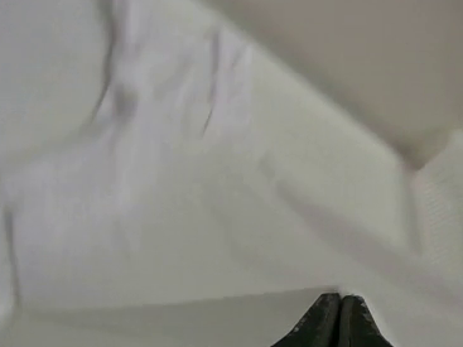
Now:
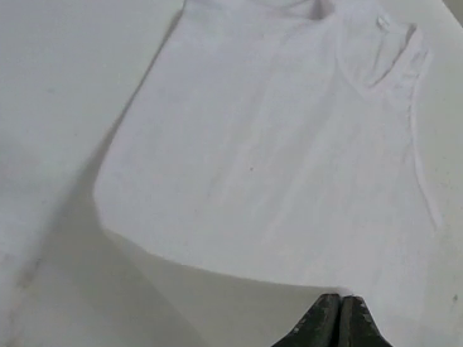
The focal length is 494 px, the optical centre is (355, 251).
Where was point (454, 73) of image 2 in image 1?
[334, 158]
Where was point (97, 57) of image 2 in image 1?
out of view
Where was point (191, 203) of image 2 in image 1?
out of view
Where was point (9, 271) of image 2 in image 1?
out of view
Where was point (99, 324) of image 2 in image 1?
out of view
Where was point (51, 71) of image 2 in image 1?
out of view
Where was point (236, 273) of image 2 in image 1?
out of view
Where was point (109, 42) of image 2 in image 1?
out of view
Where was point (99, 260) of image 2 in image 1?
out of view
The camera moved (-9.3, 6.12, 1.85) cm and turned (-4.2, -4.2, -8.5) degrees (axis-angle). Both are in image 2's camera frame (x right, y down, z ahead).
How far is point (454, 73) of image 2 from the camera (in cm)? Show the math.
Match in image 1: (334, 158)
Lens distortion: small
With the camera's turn undone = (334, 158) rotated by (4.2, 4.2, 8.5) degrees = (387, 121)
Parallax in x = 387 - 454 = -67 px
Pixels from centre = 387 - 355 = 32 px
Depth = (focal length · move right - pixels from centre · move ahead) / parallax = (494 · (-9.3) - 32 · 1.85) / (-67) = (-4594.2 - 59.2) / (-67) = -4653.4 / (-67) = 69.5 cm
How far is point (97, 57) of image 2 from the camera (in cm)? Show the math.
Match in image 1: out of view, so can't triangulate
Estimated depth ≈ 29.6 cm
